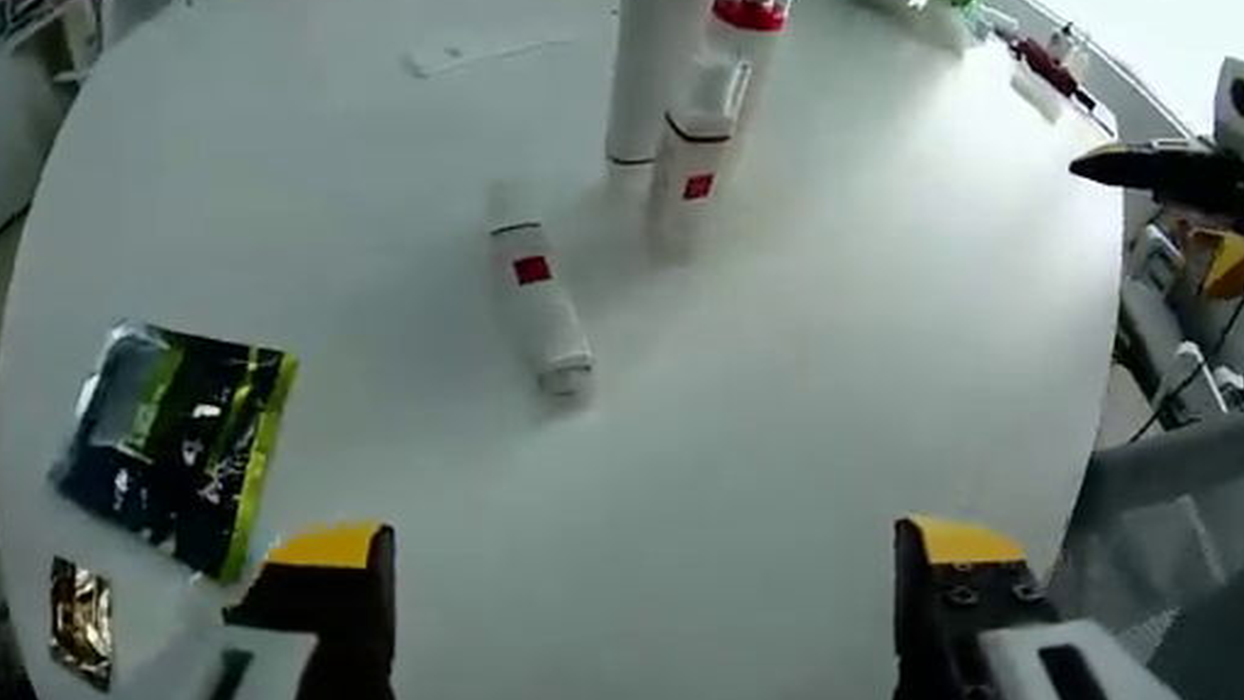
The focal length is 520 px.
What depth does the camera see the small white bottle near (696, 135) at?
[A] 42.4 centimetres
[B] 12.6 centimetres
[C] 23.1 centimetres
C
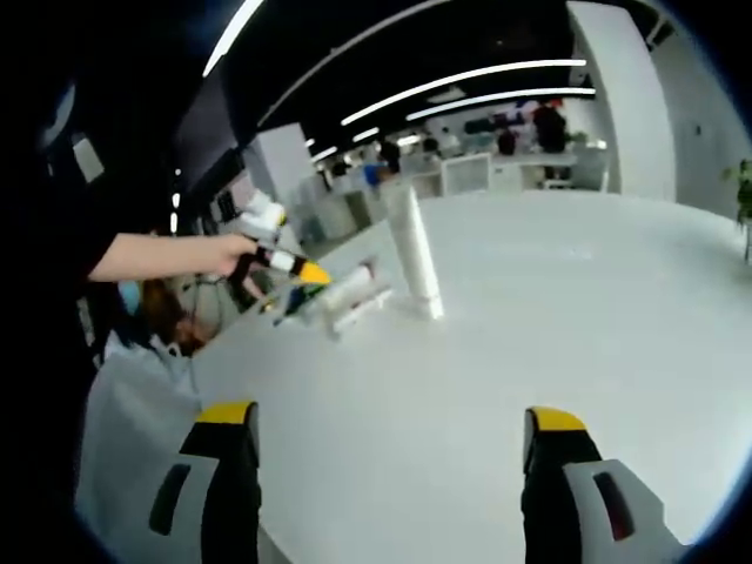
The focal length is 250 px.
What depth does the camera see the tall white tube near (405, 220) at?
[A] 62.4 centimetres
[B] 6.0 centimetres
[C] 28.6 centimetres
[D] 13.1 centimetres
C
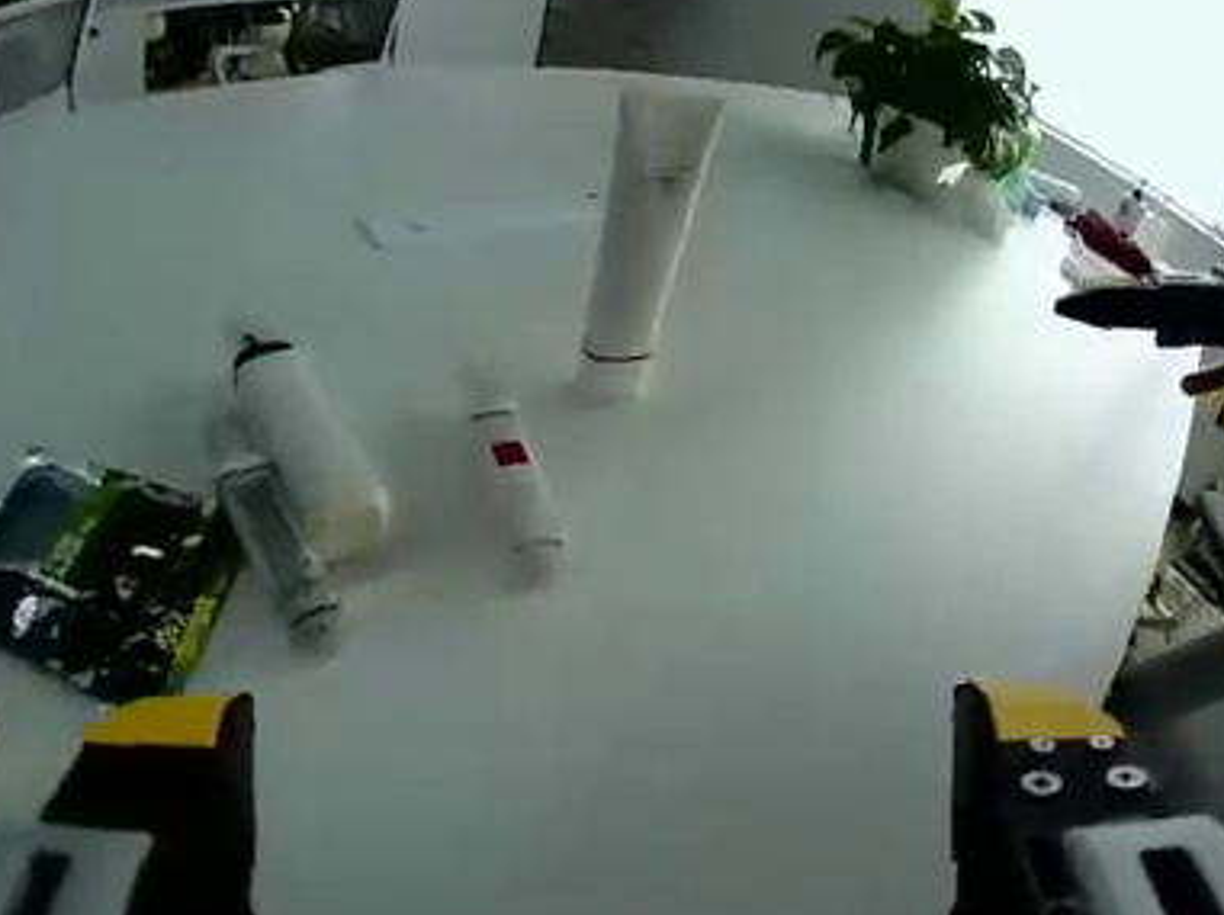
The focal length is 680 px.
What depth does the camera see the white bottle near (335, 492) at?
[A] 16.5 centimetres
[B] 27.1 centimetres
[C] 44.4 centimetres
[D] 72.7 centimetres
B
